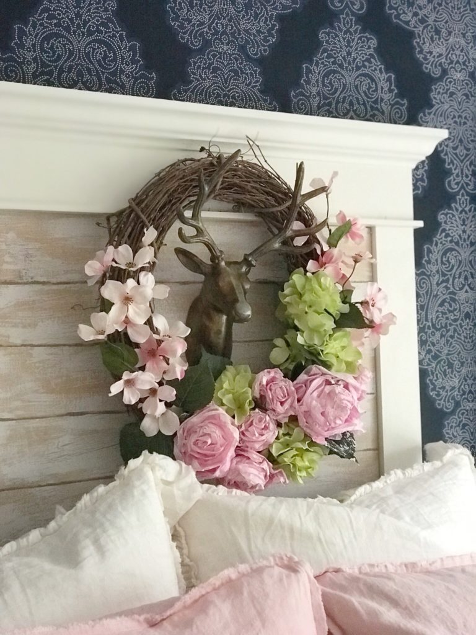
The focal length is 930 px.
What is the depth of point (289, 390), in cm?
144.7
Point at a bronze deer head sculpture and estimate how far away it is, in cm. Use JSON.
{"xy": [228, 273], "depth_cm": 143.2}
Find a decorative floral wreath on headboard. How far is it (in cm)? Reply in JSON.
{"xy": [212, 387], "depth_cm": 140.9}
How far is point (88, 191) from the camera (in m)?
1.465
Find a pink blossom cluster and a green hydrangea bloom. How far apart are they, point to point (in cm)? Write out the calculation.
Pink blossom cluster: pixel (140, 333), depth ≈ 137.4 cm
Green hydrangea bloom: pixel (312, 306), depth ≈ 147.8 cm
Gap across the image ≈ 26.4 cm
Depth gap = 147.8 - 137.4 = 10.4 cm
Total distance = sqrt(gap across the image^2 + depth gap^2) = sqrt(26.4^2 + 10.4^2) = 28.4 cm
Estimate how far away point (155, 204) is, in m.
1.434
